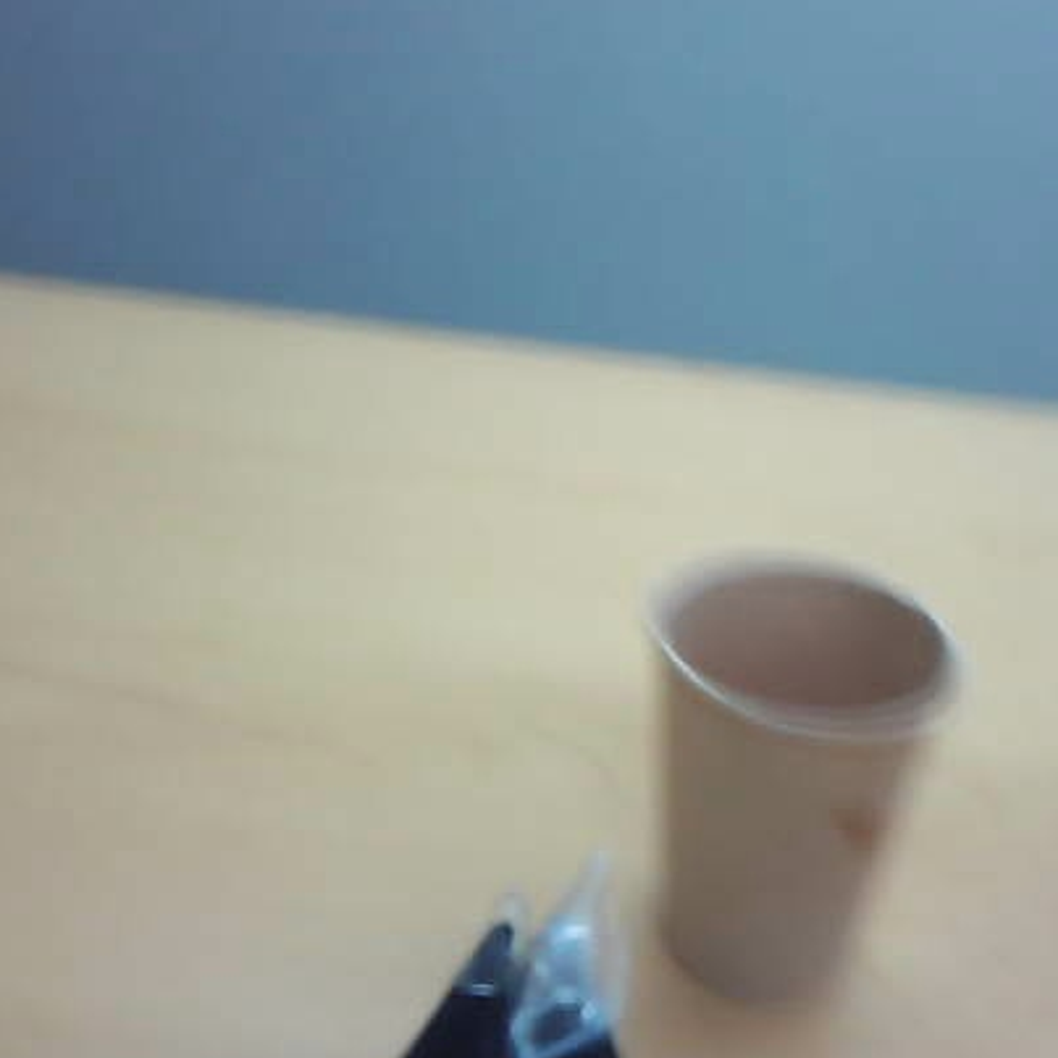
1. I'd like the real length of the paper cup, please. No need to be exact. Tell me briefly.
The longest side of the paper cup is approximately 110 mm.
